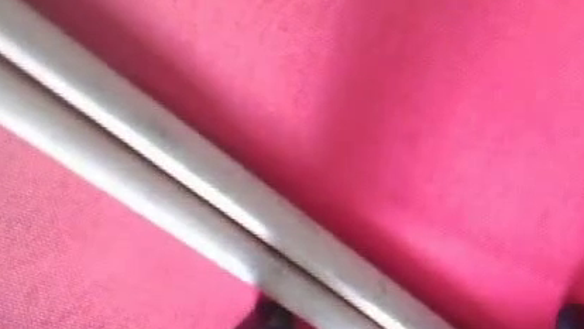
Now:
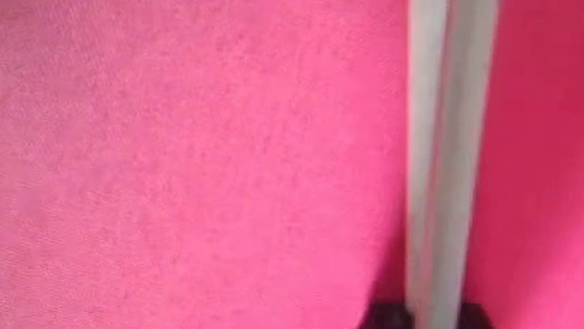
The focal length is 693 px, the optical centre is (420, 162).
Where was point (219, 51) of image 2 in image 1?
out of view
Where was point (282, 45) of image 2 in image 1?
out of view
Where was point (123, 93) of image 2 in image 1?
out of view
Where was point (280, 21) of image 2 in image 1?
out of view
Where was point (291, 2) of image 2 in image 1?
out of view
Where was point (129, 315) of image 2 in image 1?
out of view
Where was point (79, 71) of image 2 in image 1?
out of view
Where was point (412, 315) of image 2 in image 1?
on the gripper
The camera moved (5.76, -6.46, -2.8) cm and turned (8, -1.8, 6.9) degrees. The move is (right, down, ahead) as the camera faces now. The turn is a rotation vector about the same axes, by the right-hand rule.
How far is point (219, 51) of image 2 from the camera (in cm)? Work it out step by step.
Match in image 1: out of view, so can't triangulate
Estimated depth ≈ 10.1 cm
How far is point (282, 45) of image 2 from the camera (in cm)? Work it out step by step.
Match in image 1: out of view, so can't triangulate
Estimated depth ≈ 10.2 cm
